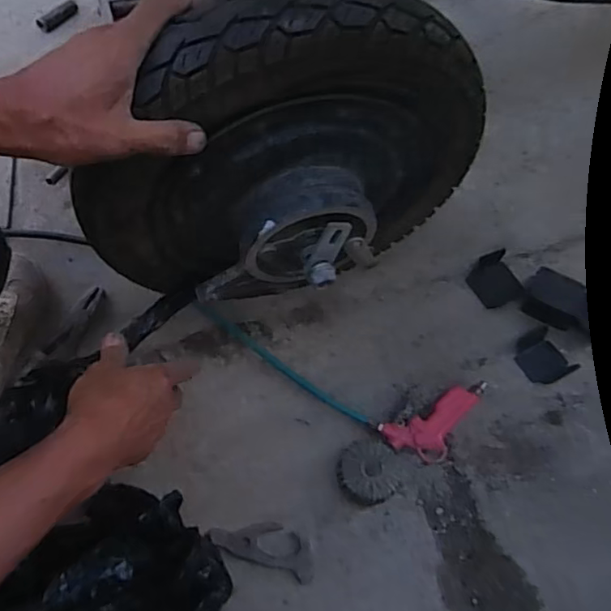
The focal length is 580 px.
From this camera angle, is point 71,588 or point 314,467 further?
point 314,467

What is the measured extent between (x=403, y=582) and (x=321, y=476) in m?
0.146

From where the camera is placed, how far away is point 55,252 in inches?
31.58

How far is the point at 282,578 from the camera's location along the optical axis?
0.634 meters

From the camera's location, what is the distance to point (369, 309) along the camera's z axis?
803 millimetres

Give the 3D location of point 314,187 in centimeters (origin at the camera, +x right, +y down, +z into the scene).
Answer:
(0.7, -10.0, 48.9)

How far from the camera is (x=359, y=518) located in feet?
2.215

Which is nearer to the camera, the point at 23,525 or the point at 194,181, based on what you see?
the point at 23,525

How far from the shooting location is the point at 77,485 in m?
0.403

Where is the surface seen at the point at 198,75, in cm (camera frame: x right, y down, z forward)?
(-7.1, -15.3, 38.5)

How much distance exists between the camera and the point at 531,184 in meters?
0.947

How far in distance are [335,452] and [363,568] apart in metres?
0.131

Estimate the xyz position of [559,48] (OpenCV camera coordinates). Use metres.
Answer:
(0.502, -0.509, 1.144)

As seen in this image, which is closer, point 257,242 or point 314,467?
point 257,242

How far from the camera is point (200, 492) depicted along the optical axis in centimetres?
67.3

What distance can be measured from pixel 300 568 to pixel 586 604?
318 millimetres

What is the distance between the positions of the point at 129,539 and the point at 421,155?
46.0 centimetres

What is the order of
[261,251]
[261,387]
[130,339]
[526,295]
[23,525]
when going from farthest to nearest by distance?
[526,295] > [261,387] > [130,339] > [261,251] > [23,525]

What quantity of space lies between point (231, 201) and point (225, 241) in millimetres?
64

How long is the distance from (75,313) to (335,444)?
0.373m

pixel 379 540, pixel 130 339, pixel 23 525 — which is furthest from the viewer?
pixel 379 540

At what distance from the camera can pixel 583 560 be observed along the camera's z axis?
2.174 feet

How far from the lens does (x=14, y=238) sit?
798 millimetres
